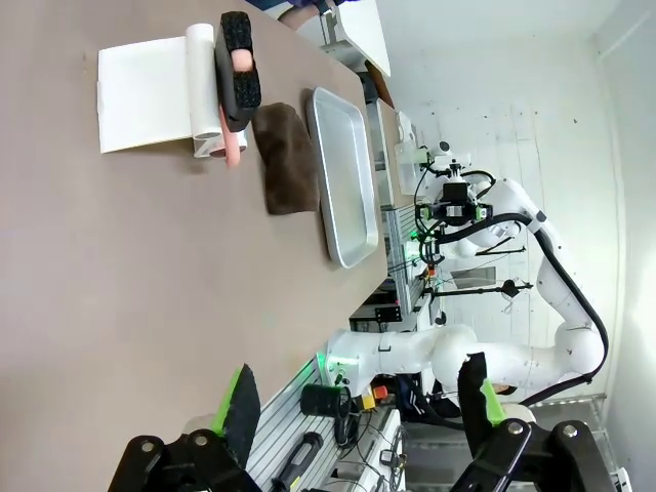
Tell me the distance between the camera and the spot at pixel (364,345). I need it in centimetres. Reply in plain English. The spot at pixel (364,345) appears at a camera distance of 96.2 centimetres.
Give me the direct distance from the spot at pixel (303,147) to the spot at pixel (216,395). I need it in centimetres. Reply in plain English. The distance from the spot at pixel (303,147) to the spot at pixel (216,395) is 37.4 centimetres.
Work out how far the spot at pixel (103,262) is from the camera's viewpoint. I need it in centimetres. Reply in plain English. The spot at pixel (103,262) has a depth from the camera of 27.8 centimetres.
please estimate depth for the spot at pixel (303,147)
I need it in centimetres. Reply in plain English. The camera is separated from the spot at pixel (303,147) by 55.5 centimetres.
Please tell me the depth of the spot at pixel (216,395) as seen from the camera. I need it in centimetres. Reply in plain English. From the viewpoint of this photo, the spot at pixel (216,395) is 39.3 centimetres away.
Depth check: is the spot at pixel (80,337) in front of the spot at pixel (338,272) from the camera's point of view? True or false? True
